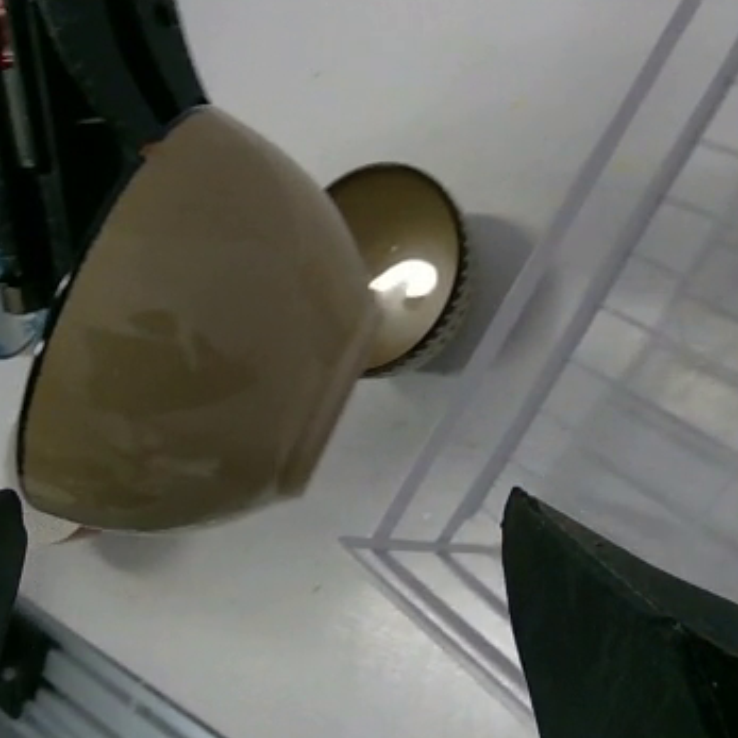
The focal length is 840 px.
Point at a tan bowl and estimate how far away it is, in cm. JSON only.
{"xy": [198, 366], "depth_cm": 17.3}
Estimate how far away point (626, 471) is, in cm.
38.8
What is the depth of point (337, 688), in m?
0.470
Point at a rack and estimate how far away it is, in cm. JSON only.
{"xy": [709, 369], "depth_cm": 37.2}
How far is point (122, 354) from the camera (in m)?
0.168
